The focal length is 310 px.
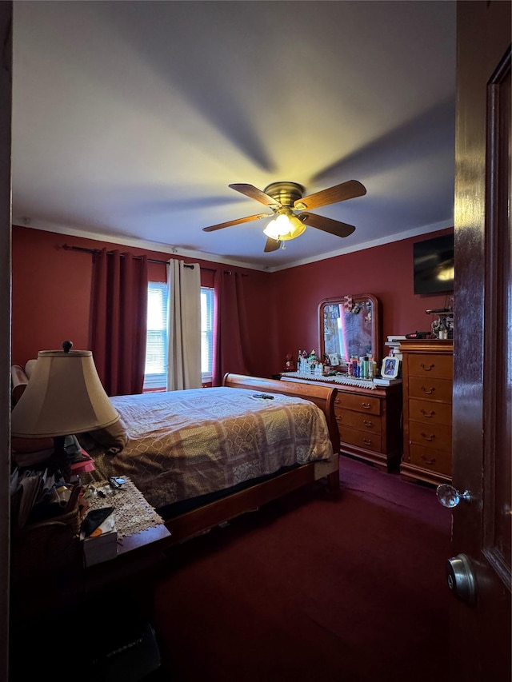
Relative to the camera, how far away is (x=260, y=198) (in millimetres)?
2033

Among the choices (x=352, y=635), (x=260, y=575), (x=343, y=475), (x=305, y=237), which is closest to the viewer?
(x=352, y=635)

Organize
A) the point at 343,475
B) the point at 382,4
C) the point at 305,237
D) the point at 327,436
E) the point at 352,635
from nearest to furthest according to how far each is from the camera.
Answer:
the point at 382,4 → the point at 352,635 → the point at 327,436 → the point at 343,475 → the point at 305,237

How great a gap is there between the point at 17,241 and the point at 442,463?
4.43 m

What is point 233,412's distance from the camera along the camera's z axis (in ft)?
7.38

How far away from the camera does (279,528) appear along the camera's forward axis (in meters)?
2.11

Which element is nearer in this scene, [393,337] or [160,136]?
[160,136]

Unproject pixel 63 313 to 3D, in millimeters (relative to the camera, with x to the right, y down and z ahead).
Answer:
(-2042, -297, 3240)

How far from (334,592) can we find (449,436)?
1667 mm

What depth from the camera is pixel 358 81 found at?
4.59 ft

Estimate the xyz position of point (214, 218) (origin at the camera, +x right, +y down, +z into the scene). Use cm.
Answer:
(-42, -123, 306)

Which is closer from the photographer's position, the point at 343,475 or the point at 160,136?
the point at 160,136

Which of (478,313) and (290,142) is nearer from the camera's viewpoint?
(478,313)

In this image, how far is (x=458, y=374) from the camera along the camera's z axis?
0.64 metres

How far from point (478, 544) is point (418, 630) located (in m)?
1.29

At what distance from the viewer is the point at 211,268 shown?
4.35 meters

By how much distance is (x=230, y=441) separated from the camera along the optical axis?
198 cm

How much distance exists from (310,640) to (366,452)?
2.11 m

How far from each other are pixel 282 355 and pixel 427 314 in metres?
2.31

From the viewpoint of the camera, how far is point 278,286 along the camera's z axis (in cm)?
499

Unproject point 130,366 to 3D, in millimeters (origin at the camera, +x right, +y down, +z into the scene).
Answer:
(-1460, 299, 3561)

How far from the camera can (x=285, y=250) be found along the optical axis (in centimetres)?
414

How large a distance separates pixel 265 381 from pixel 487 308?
108 inches
